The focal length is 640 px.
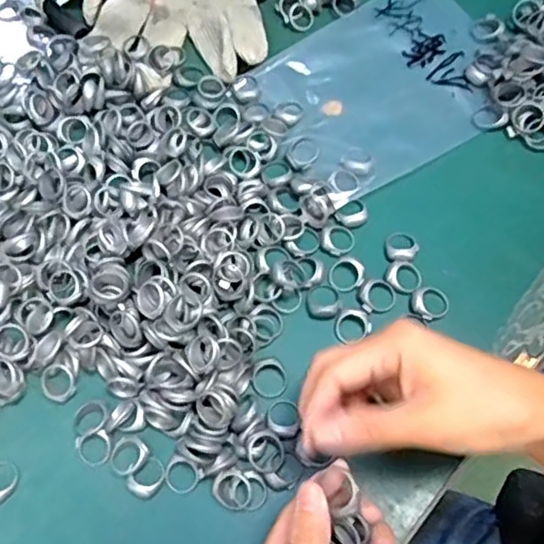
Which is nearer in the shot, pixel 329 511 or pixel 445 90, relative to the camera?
pixel 329 511

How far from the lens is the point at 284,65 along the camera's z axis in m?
0.50

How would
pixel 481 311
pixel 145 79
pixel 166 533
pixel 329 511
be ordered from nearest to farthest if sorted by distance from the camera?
pixel 329 511
pixel 166 533
pixel 481 311
pixel 145 79

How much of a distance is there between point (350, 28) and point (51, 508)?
0.42 meters

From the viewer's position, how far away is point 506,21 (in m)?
0.53

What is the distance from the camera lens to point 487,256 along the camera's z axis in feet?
1.43

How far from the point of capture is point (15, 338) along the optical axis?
0.41 m

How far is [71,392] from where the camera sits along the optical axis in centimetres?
39.2

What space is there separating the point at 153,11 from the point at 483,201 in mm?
298

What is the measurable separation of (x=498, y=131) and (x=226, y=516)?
1.074 ft

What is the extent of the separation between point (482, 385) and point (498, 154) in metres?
0.23

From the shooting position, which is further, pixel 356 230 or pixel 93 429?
pixel 356 230

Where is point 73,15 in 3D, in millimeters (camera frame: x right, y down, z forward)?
(-164, -211, 526)

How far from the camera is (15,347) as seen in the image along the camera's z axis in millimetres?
402

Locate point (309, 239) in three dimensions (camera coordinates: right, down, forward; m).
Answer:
(0.026, -0.022, 0.443)

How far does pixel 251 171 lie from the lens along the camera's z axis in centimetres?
46.2

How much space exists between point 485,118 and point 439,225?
10.2cm

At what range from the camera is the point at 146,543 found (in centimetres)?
36.1

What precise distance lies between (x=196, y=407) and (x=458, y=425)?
15.5 cm

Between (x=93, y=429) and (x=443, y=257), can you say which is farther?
(x=443, y=257)

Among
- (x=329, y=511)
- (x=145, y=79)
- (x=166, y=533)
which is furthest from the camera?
(x=145, y=79)

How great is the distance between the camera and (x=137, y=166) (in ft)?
1.49

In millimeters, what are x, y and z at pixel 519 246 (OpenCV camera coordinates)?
(167, -17, 443)
